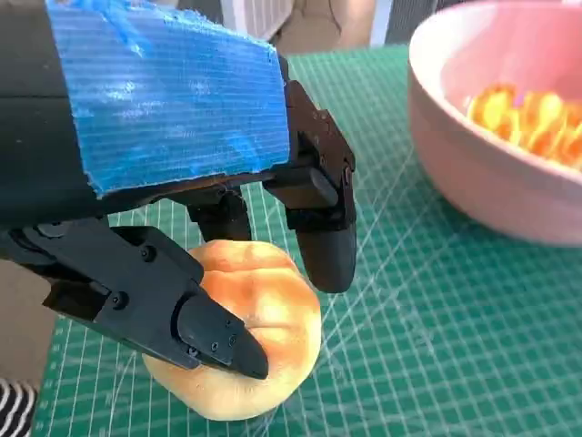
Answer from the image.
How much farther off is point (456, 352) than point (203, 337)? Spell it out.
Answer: Ten centimetres
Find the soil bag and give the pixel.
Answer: Soil bag not visible
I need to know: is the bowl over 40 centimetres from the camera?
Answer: No
